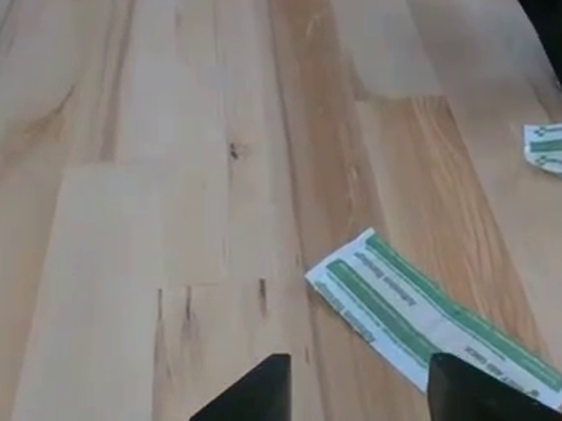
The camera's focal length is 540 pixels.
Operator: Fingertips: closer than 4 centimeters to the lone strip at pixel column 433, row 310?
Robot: no
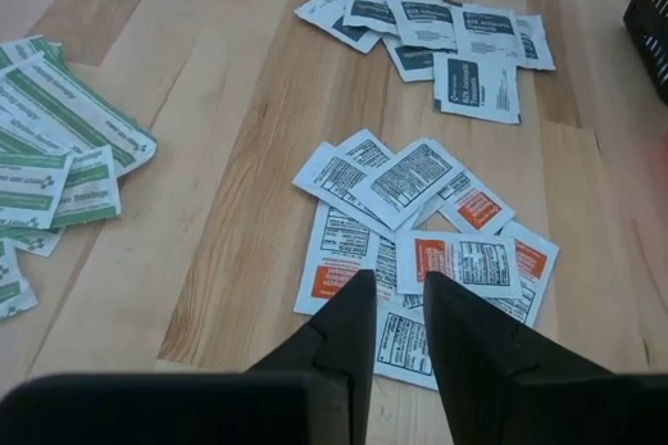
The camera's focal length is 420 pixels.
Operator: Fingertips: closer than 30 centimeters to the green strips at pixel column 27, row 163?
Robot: yes
